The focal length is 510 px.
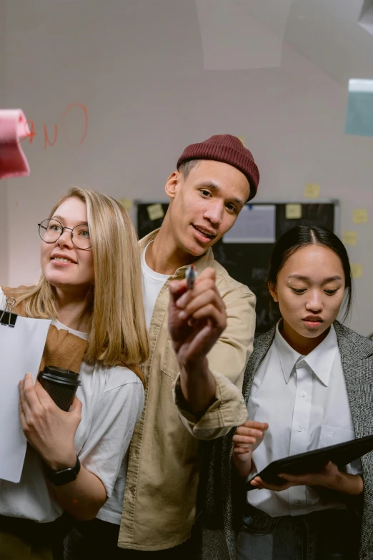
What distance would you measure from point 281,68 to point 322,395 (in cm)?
121

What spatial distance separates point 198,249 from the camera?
1.26 metres

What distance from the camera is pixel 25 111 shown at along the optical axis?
1.82m

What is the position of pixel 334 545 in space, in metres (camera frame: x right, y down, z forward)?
(0.36, 0.64, 1.23)

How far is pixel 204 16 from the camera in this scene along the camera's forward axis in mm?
1646

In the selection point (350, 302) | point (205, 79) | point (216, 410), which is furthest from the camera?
point (205, 79)

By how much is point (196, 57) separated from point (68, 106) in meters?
0.49

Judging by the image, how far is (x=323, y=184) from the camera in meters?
2.14

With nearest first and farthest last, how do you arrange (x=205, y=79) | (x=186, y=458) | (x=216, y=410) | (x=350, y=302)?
(x=216, y=410) → (x=186, y=458) → (x=350, y=302) → (x=205, y=79)

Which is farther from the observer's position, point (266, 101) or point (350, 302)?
point (266, 101)

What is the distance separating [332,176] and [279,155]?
0.24 metres

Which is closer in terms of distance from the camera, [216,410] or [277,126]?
[216,410]

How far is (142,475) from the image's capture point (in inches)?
46.7

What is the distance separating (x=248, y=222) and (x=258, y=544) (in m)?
1.33

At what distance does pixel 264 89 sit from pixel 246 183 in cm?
85

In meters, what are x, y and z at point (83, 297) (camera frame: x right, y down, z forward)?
(-0.23, 0.04, 1.15)

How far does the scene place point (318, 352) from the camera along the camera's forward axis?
1.31 m

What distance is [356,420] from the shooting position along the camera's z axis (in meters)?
1.20

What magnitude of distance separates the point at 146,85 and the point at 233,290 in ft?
3.22

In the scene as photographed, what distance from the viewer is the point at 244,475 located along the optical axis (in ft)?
4.13

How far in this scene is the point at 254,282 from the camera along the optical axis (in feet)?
7.70

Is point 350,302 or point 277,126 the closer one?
point 350,302

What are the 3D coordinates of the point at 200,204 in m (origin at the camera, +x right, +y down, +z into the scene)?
(0.03, -0.19, 1.26)
